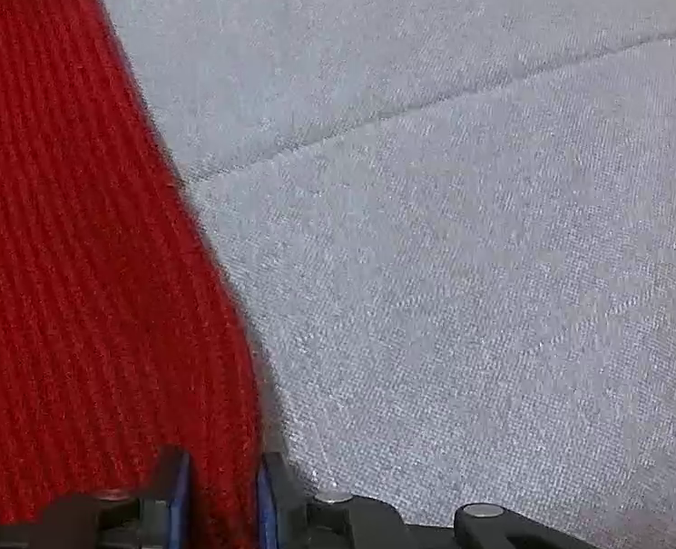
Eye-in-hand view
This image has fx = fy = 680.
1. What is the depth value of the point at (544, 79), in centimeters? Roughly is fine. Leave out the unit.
23
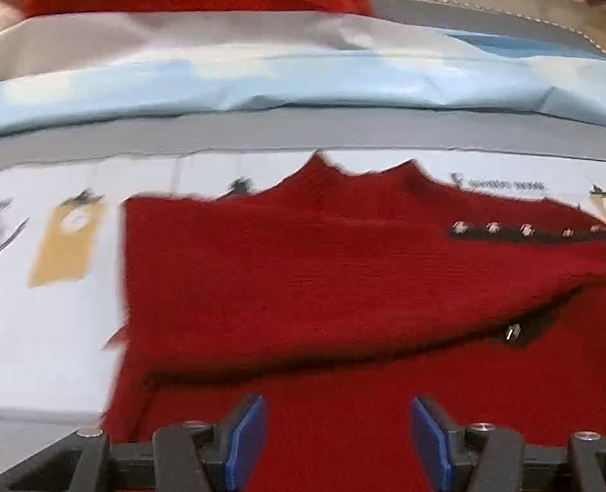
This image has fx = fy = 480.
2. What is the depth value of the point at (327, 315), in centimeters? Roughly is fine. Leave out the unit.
35
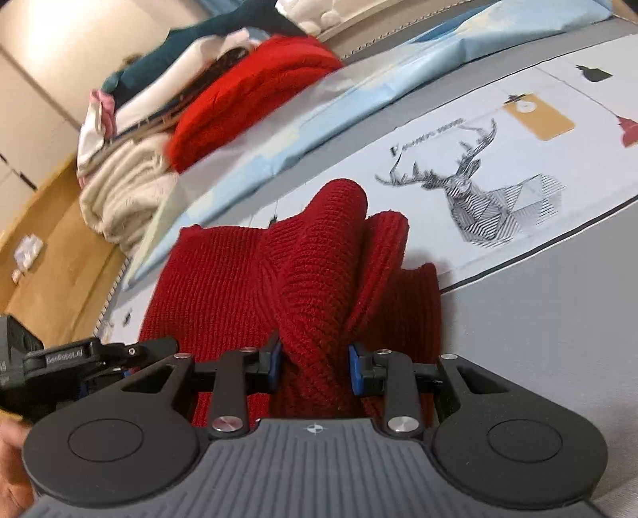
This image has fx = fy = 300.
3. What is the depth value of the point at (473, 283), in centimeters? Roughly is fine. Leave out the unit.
23
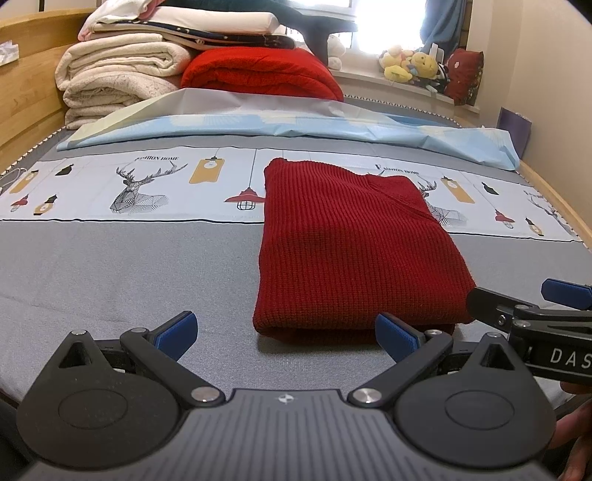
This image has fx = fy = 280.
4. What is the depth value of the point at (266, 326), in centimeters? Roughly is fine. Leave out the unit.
26
